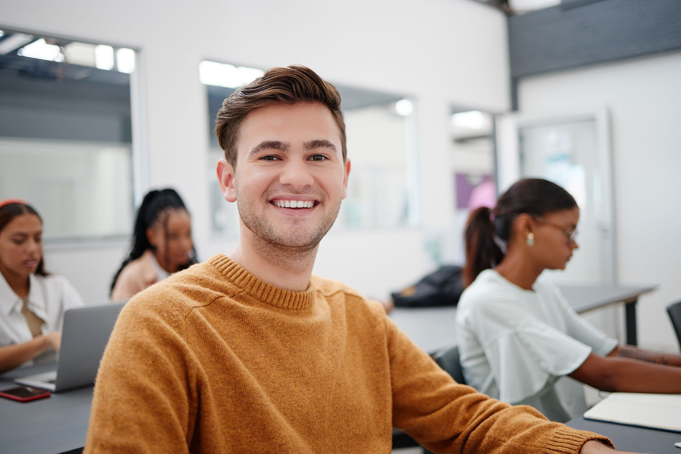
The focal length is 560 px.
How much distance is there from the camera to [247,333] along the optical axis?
950 mm

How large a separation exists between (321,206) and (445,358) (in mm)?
767

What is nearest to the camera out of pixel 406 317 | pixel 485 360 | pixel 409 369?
pixel 409 369

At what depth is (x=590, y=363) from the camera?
1.43 metres

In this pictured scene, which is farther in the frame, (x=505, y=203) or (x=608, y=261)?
(x=608, y=261)

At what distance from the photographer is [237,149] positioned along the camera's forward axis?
1058 mm

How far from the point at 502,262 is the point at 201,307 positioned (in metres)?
1.16

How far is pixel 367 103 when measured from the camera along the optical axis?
498cm

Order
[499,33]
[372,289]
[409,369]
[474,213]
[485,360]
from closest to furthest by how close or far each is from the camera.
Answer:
[409,369] → [485,360] → [474,213] → [372,289] → [499,33]

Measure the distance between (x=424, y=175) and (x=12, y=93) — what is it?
3371mm

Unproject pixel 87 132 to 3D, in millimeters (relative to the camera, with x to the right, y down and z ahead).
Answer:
(-1468, -547, 3230)

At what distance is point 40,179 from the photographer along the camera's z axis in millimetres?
3002

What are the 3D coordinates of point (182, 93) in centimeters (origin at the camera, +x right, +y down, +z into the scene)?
(-99, -83, 348)

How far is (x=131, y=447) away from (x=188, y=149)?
2.96 metres

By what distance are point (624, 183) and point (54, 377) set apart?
4.99 metres

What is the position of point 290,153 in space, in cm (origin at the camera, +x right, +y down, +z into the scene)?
(-9, -14, 103)

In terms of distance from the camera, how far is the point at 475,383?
5.44 ft

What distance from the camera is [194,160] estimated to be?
3510mm

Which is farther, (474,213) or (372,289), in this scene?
(372,289)

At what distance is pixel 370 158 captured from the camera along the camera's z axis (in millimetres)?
5879

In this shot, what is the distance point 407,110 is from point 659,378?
4039 millimetres

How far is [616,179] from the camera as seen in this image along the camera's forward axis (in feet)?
17.1

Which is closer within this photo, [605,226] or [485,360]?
[485,360]
